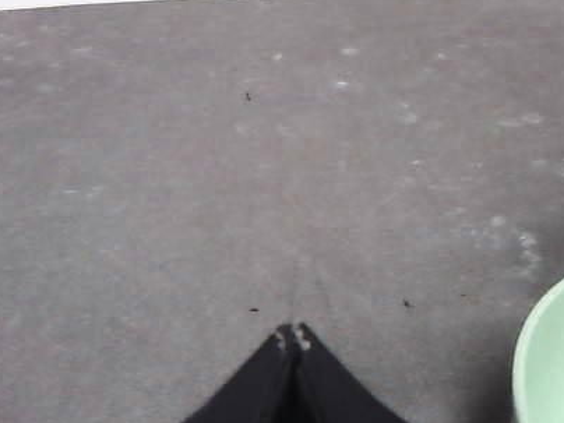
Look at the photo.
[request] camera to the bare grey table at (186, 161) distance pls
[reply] 43.7 cm.
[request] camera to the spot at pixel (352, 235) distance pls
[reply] 35.6 cm.
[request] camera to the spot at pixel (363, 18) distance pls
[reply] 66.0 cm.
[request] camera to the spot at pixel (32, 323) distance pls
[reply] 31.3 cm.
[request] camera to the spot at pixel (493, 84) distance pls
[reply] 51.0 cm.
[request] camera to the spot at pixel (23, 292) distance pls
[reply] 33.3 cm.
